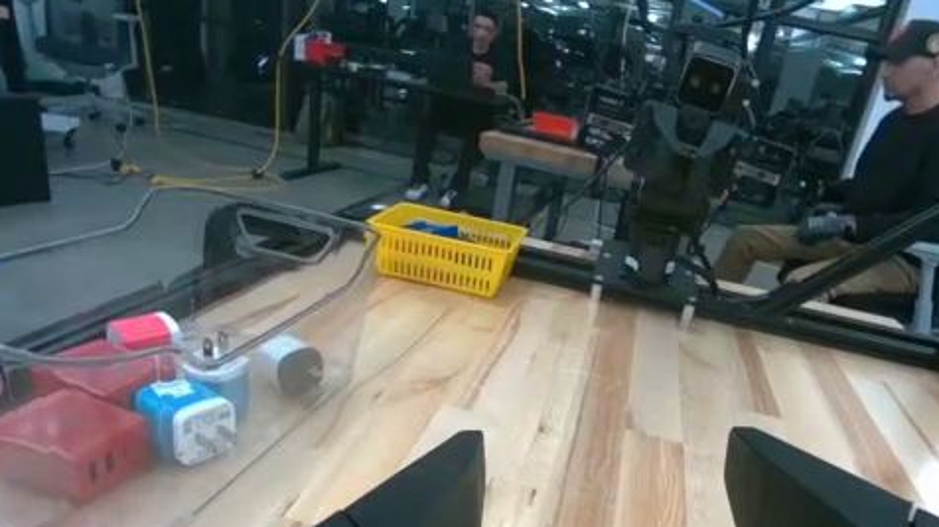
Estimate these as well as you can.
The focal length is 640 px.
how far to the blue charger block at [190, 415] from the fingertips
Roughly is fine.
0.30 m

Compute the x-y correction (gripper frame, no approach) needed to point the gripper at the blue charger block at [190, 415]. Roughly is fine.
left 0.20 m; down 0.09 m

